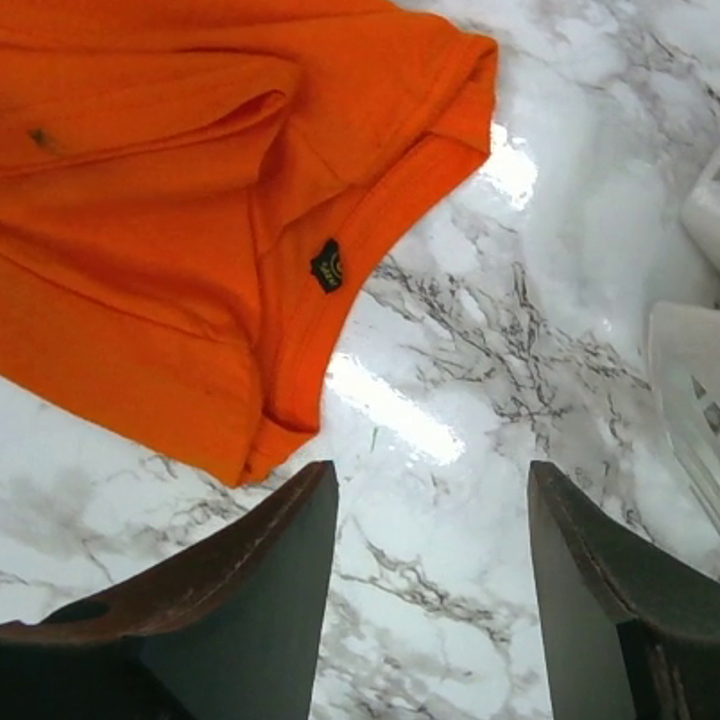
**If the small dark tag at pixel column 325, row 265 were removed, would the number of items to the left of the gripper, from the camera's view, go down?**
Yes

**If the orange cloth at pixel column 135, row 140 were dragged vertically to the bottom of the photo, would the bottom-right quarter contain it?**
No

